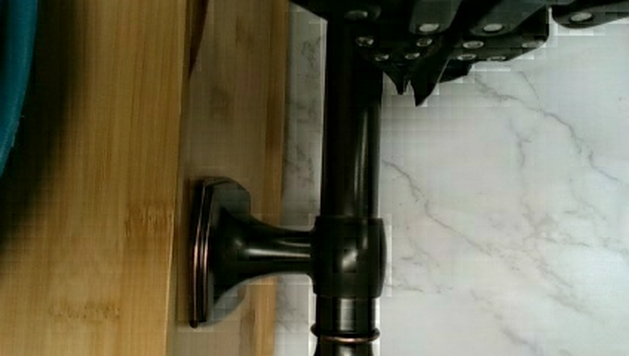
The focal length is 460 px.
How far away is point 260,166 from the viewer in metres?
0.216

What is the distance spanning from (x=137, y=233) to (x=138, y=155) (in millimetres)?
22

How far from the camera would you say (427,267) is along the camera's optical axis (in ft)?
0.799

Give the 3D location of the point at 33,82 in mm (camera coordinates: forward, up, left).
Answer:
(136, 27, 85)

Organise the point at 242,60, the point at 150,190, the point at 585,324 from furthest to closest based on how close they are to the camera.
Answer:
the point at 585,324 > the point at 242,60 > the point at 150,190

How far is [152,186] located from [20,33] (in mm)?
49

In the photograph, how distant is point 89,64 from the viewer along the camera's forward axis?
0.134m

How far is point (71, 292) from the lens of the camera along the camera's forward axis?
131mm

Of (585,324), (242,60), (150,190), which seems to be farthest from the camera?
(585,324)

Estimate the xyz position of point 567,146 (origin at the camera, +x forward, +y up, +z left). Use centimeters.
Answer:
(23.7, 1.4, -12.7)

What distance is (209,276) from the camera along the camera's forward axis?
14.2cm

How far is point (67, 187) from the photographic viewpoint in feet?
0.435

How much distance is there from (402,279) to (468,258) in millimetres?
36

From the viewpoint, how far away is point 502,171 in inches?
9.49

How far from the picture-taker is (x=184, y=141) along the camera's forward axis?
0.134m

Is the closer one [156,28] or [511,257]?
[156,28]

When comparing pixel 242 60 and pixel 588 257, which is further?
pixel 588 257

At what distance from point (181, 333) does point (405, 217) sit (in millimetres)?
143

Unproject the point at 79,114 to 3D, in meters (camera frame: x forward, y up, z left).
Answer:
(0.134, 0.017, 0.070)

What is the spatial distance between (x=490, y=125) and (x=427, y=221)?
0.061 metres

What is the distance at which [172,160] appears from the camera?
0.129 metres

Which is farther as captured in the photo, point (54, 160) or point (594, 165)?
point (594, 165)

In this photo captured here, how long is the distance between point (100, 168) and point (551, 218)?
21.1cm
